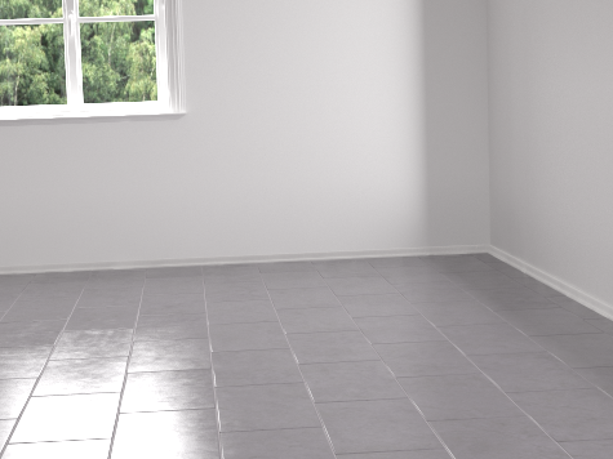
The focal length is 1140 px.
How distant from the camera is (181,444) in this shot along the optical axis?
3222 millimetres

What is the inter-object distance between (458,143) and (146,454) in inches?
148

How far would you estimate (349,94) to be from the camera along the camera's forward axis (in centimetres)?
638

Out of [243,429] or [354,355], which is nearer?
[243,429]

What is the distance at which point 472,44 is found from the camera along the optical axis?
642 cm

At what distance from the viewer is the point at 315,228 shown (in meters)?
6.45

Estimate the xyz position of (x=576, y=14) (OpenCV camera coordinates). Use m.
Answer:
(1.17, -0.93, 4.97)

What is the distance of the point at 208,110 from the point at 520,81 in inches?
67.0

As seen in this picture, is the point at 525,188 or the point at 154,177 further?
the point at 154,177

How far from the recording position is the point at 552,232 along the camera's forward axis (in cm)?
544

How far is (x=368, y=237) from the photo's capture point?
6494 mm

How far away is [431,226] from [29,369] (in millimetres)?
2993

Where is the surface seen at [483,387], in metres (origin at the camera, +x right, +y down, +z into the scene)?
(0.57, 0.51, 3.73)

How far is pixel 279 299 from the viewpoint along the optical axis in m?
5.32

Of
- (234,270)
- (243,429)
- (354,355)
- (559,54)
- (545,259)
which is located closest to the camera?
(243,429)

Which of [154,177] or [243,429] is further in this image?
[154,177]

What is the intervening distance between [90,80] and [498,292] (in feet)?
8.60

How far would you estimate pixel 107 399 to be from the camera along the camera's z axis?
12.2 feet

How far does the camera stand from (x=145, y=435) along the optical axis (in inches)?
130

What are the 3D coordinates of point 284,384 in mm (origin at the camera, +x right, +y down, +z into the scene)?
(-74, 516, 3826)

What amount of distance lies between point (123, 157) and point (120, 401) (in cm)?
280

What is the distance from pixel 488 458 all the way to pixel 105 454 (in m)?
1.03

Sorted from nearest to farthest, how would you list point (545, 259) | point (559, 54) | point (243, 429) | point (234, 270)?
1. point (243, 429)
2. point (559, 54)
3. point (545, 259)
4. point (234, 270)
